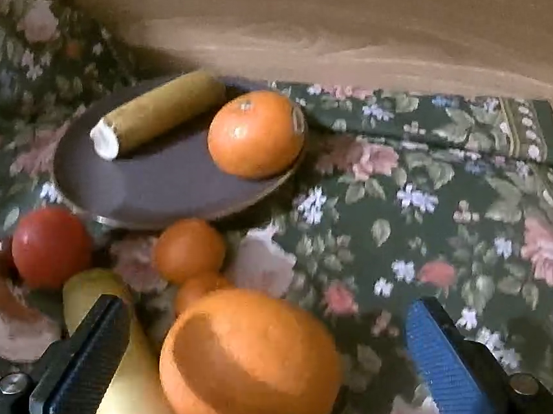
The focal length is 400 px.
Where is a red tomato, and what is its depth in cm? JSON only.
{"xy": [50, 246], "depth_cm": 18.8}
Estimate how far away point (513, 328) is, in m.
0.178
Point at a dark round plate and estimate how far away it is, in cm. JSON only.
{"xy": [147, 185], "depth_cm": 26.9}
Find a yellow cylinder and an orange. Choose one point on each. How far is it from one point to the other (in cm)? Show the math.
Yellow cylinder: at (142, 410), depth ≈ 13.1 cm
Orange: at (254, 134), depth ≈ 23.5 cm
Offset in the image plane ≈ 12.5 cm
Depth offset = 23.5 - 13.1 = 10.4 cm
Total distance = sqrt(offset in the image plane^2 + depth offset^2) = sqrt(12.5^2 + 10.4^2) = 16.3 cm
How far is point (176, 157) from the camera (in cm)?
29.0
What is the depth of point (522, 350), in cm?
16.5
